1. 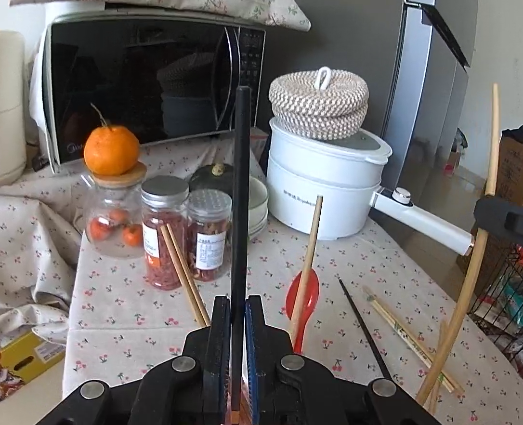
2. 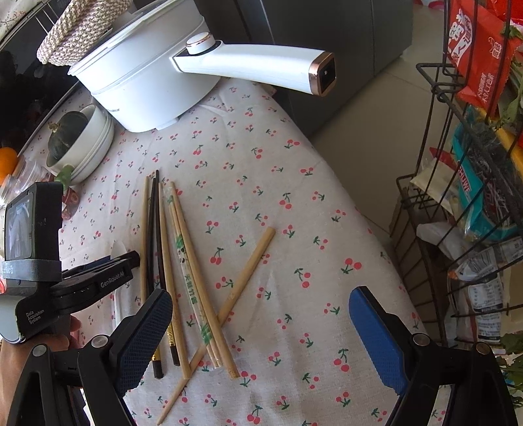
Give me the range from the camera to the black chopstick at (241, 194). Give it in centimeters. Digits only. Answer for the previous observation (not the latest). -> 11.5
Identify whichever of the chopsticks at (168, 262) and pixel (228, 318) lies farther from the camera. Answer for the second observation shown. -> chopsticks at (168, 262)
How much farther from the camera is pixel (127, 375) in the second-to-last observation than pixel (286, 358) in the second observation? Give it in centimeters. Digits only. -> 8.7
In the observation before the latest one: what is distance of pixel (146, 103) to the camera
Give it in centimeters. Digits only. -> 48.7
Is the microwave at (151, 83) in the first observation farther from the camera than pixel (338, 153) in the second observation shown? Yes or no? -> no
